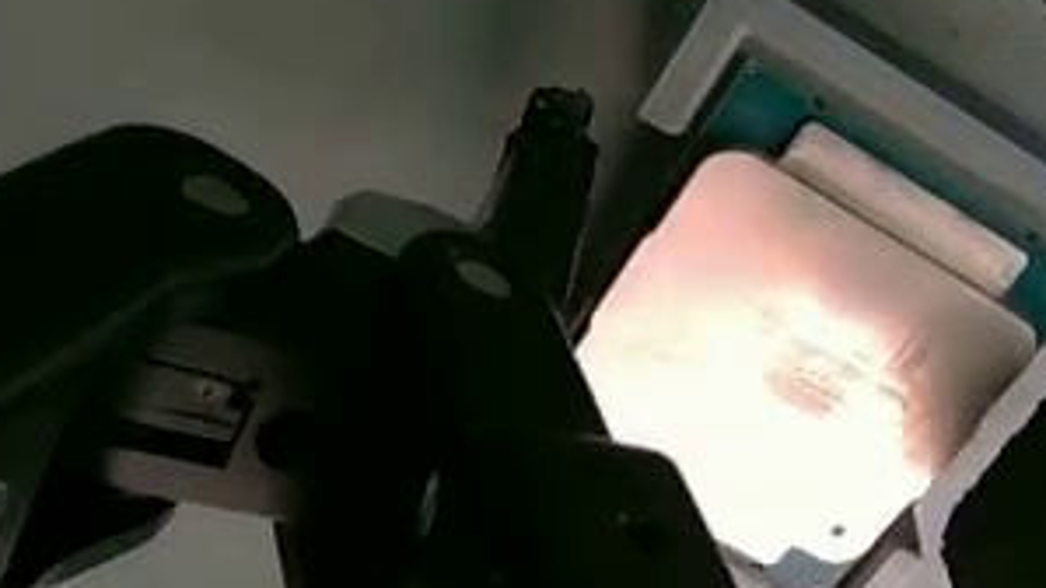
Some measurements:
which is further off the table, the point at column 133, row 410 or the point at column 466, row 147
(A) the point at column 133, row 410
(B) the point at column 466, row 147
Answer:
(A) the point at column 133, row 410
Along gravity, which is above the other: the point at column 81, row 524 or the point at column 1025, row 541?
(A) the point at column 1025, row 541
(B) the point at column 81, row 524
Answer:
(B) the point at column 81, row 524
